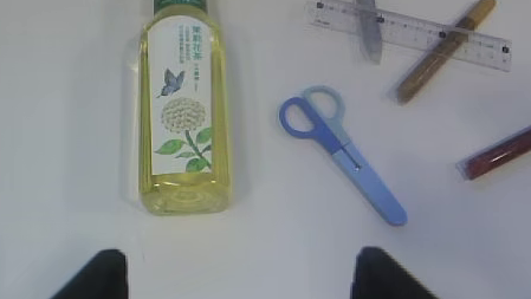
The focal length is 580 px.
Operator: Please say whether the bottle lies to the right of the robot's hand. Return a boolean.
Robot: false
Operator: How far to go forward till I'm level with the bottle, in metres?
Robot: Still 0.264 m.
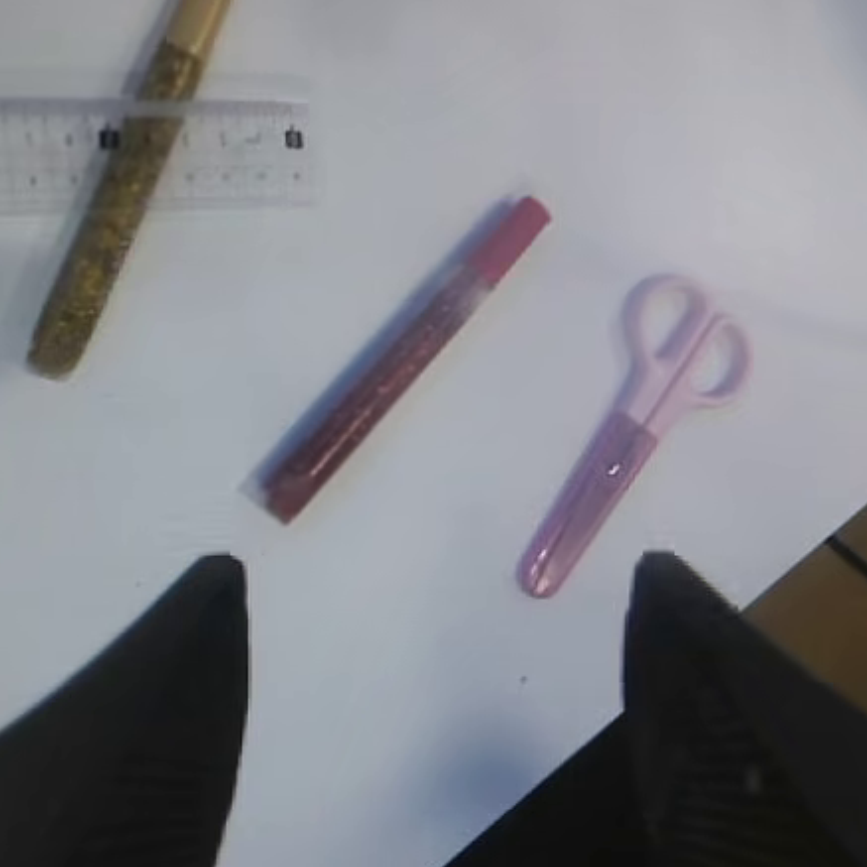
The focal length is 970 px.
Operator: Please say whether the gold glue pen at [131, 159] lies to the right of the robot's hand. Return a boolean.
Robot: false
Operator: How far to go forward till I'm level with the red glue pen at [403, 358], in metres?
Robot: Still 0.177 m.
